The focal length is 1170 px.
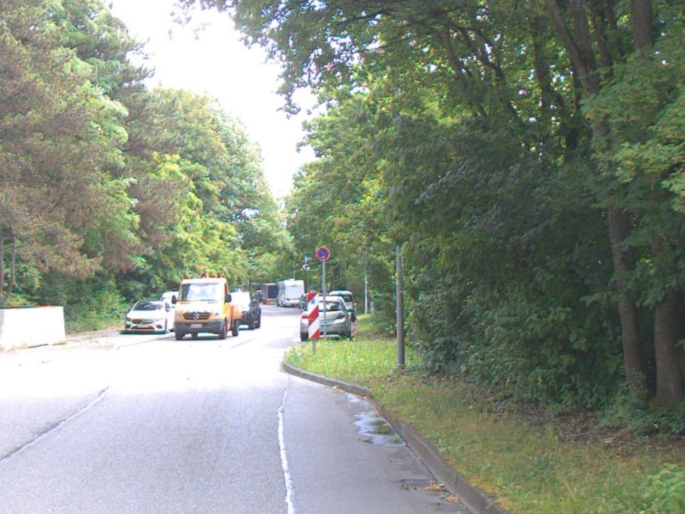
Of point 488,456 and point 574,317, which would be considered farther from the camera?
point 574,317

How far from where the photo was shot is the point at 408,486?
33.0 feet

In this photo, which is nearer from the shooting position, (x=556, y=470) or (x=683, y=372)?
(x=556, y=470)

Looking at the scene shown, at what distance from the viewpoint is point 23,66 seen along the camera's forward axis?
36697 mm

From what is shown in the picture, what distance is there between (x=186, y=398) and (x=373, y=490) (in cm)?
828

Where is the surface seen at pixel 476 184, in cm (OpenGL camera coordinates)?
(136, 70, -1212)

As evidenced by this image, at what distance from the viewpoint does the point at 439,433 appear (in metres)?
11.7

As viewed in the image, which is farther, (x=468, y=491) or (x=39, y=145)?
(x=39, y=145)

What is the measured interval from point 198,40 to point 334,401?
776cm

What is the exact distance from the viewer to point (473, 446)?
34.7 feet

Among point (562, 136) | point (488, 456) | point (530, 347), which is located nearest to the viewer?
point (488, 456)

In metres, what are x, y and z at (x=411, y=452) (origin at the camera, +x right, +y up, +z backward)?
(0.70, -1.89, -11.86)

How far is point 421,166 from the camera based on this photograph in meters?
15.0

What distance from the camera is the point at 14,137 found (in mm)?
38680

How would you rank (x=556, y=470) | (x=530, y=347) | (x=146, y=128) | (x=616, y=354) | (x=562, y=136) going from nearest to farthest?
(x=556, y=470)
(x=616, y=354)
(x=530, y=347)
(x=562, y=136)
(x=146, y=128)

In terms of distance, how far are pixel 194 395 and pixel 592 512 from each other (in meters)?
12.0

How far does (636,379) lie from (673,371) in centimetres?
43

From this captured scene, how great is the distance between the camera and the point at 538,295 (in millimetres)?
12766

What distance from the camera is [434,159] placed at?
13.8 meters

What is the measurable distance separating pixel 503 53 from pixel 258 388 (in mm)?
6535

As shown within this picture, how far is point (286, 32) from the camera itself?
15.3m

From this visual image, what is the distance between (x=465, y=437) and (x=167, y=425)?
14.1ft

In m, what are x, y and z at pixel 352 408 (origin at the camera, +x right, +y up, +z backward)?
(0.14, -2.00, -16.15)
